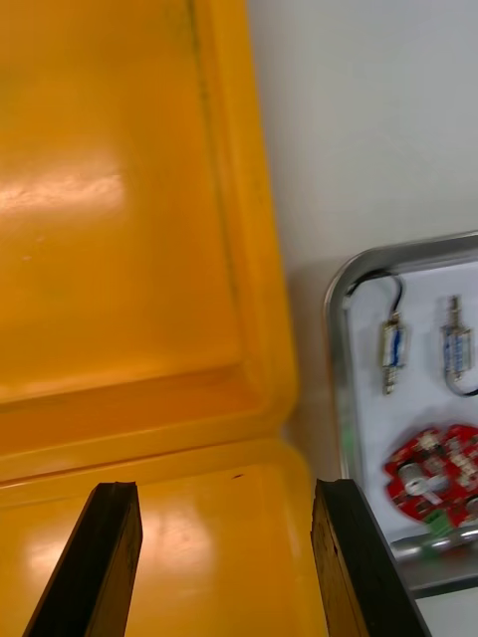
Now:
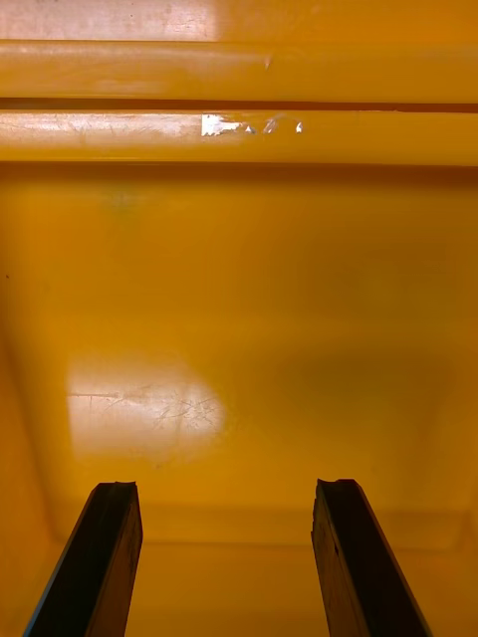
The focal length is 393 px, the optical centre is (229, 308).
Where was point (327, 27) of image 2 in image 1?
[51, 377]
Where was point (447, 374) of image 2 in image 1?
[221, 562]
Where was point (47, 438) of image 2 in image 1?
out of view
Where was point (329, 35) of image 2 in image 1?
[54, 380]
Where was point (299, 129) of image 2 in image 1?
out of view
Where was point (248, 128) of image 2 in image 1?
out of view
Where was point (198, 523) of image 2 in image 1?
out of view
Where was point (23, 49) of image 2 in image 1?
out of view
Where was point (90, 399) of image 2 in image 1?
out of view
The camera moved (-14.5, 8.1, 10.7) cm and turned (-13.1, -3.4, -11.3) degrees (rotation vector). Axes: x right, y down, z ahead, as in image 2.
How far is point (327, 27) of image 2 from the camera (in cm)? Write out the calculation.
Match in image 1: (51, 377)
Lens distortion: too large to triangulate
Estimated depth ~ 16.2 cm
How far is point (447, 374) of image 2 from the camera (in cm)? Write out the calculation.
Match in image 1: (221, 562)
Lens distortion: small
Without the rotation = (221, 562) rotated by (13.1, 3.4, 11.3) degrees = (208, 446)
Parallax in x = 208 - 447 = -239 px
Pixels from centre = 208 - 229 = -21 px
Depth = (focal length * move right - pixels from centre * move ahead) / parallax = (393 * (-14.5) - (-21) * 10.7) / (-239) = (-5698.5 - (-224.7)) / (-239) = -5473.8 / (-239) = 22.9 cm
